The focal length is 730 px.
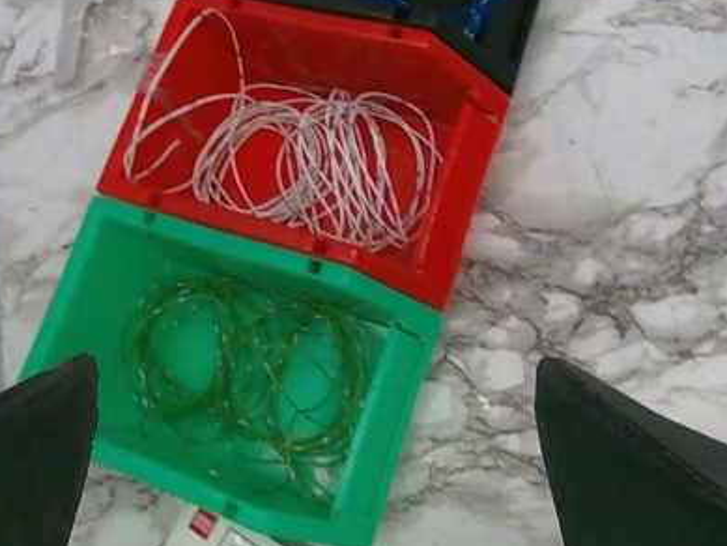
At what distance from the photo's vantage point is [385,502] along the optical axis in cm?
35.0

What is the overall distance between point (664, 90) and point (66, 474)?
14.90 inches

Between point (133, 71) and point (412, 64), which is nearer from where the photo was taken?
point (412, 64)

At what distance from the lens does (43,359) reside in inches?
13.63

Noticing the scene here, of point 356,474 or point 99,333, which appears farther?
point 99,333

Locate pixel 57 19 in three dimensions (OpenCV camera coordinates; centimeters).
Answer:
(-21.1, -17.4, 49.9)

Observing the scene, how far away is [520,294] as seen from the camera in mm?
393

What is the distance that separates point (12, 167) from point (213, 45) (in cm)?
17.5

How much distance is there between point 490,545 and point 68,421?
28.3 cm

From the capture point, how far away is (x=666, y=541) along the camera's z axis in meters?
0.089

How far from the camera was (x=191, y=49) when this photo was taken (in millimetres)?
390

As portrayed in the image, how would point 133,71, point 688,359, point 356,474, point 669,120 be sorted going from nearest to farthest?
point 356,474 < point 688,359 < point 669,120 < point 133,71

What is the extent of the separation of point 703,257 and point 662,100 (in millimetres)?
91

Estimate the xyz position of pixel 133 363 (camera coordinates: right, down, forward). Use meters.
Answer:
(-0.128, 0.051, 0.405)

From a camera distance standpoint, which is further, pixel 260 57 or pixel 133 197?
pixel 260 57

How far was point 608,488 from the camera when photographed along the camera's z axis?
0.108m

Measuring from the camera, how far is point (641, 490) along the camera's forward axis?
96mm

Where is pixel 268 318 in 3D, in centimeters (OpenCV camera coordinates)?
(-5.3, 2.6, 41.0)

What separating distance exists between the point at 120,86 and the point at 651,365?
36.2 cm

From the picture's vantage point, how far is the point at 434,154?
0.414 m

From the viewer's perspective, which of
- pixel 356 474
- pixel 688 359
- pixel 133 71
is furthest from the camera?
pixel 133 71

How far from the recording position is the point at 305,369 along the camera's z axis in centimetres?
39.9
